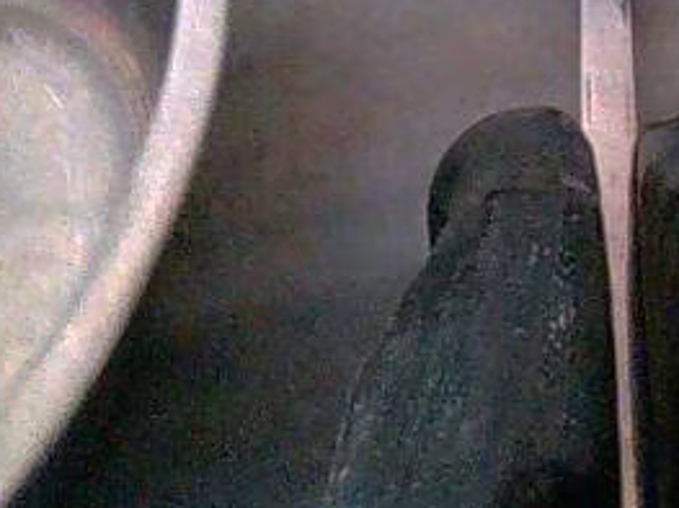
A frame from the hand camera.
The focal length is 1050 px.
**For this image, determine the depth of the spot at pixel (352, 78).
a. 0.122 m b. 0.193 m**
a

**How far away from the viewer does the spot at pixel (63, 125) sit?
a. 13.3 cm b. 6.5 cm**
a

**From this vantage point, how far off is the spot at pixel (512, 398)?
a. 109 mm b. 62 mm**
b

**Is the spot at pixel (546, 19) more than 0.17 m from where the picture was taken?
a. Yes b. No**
b

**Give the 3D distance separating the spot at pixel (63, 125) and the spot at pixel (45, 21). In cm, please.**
1.9 cm

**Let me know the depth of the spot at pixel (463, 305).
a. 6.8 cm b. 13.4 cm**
a

